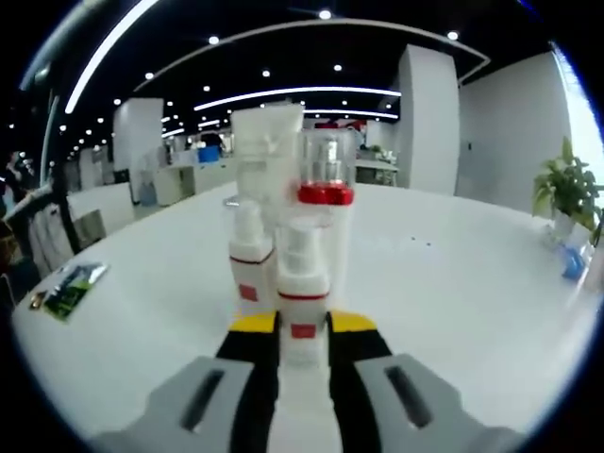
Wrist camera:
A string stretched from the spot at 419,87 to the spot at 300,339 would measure 9 ft.
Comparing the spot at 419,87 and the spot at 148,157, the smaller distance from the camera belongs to the spot at 419,87.
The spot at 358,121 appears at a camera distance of 17 ft.
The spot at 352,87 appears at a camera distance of 12 ft.
